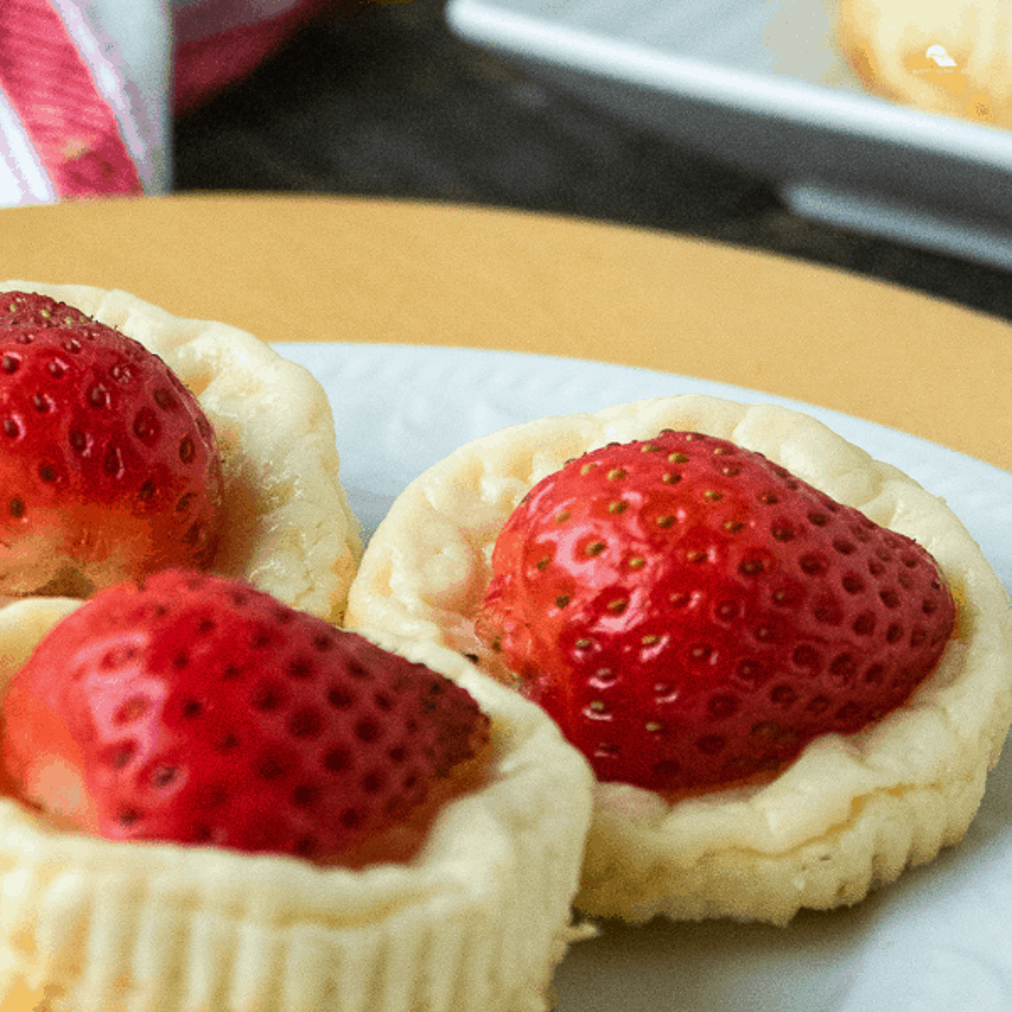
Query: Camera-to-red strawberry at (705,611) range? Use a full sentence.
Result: In this image, the depth of the red strawberry at (705,611) is roughly 15.0 cm.
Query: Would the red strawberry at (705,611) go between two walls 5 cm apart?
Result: Yes.
